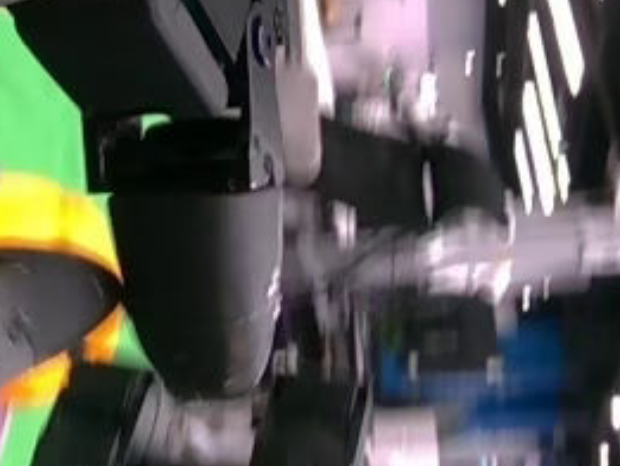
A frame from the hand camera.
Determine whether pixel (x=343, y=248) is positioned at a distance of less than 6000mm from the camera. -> yes
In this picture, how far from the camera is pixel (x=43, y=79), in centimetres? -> It's about 59.1cm away.
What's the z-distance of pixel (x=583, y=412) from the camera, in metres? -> Looks like 5.757m.
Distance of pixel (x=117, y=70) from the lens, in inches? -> 4.4in from the camera.
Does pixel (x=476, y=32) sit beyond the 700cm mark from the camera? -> no
